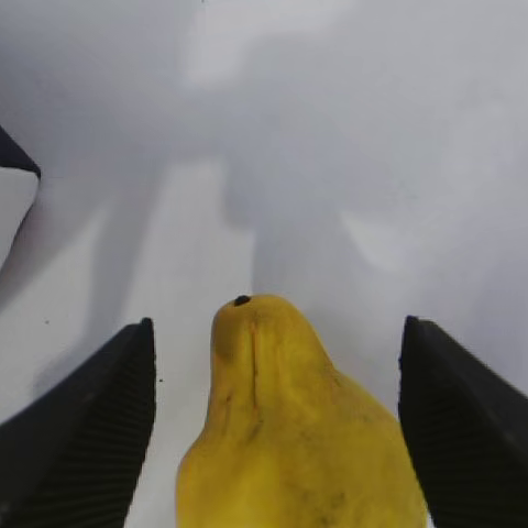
Teleop check: in the wrist view, should I jog up or down to line up with the banana, and how far?
Answer:
Approximately 1.0 in down.
Tell me the sideways offset of the banana relative to the end effector.
Answer:
Roughly 0.2 in right.
